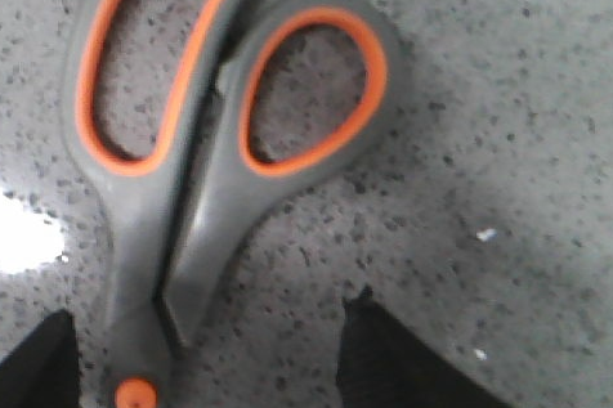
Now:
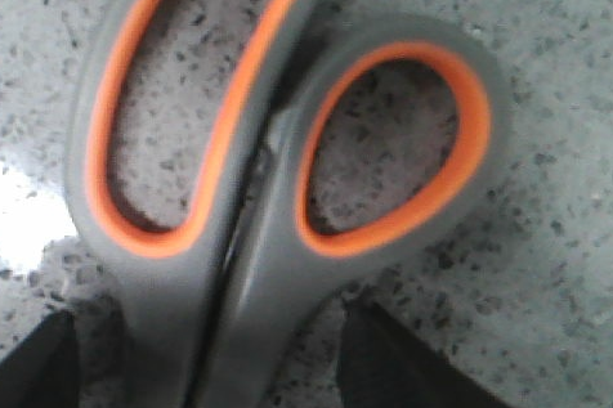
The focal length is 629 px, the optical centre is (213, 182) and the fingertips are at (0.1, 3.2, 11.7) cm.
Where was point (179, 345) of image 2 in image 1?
[148, 250]
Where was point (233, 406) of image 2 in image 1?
[193, 297]
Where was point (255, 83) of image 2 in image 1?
[207, 38]
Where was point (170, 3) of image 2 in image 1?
out of view
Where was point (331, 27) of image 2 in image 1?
out of view
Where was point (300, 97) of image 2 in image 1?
[243, 50]
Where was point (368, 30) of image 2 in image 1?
out of view
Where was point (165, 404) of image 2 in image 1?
[138, 294]
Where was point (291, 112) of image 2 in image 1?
[236, 62]
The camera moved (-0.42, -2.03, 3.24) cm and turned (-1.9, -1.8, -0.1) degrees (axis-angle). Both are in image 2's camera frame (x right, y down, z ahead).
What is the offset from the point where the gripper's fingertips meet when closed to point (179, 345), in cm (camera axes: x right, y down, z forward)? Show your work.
Match in image 1: (148, 250)
Lens distortion: small
With the camera's turn undone = (148, 250) rotated by (1.9, 1.8, 0.1) degrees = (168, 229)
Parallax in y = 229 - 345 = -116 px
Pixels from centre = 229 - 182 = 47 px
Depth = (focal length * move down - pixels from centre * move ahead) / parallax = (629 * (-2.03) - 47 * 3.24) / (-116) = (-1276.87 - 152.28) / (-116) = -1429.15 / (-116) = 12.3 cm
Right of the camera = (x - centre x) * depth / focal length = (179 - 213) * 12.3 / 629 = -0.7 cm
Down from the camera = (y - centre y) * depth / focal length = (345 - 182) * 12.3 / 629 = 3.2 cm
Offset = (right, down, depth) - fingertips = (-0.7, 3.2, 12.3) - (0.1, 3.2, 11.7) = (-0.8, 0.0, 0.6) cm
Between the fingers? maybe
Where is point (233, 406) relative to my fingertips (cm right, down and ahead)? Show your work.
Match in image 1: (193, 297)
Lens distortion: small
With the camera's turn undone = (193, 297) rotated by (1.9, 1.8, 0.1) degrees = (213, 275)
Parallax in y = 275 - 406 = -131 px
Pixels from centre = 275 - 182 = 93 px
Depth = (focal length * move down - pixels from centre * move ahead) / parallax = (629 * (-2.03) - 93 * 3.24) / (-131) = (-1276.87 - 301.32) / (-131) = -1578.19 / (-131) = 12.0 cm
Right of the camera = (x - centre x) * depth / focal length = (233 - 213) * 12.0 / 629 = 0.4 cm
Down from the camera = (y - centre y) * depth / focal length = (406 - 182) * 12.0 / 629 = 4.3 cm
Offset = (right, down, depth) - fingertips = (0.4, 4.3, 12.0) - (0.1, 3.2, 11.7) = (0.3, 1.1, 0.3) cm
Between the fingers? maybe
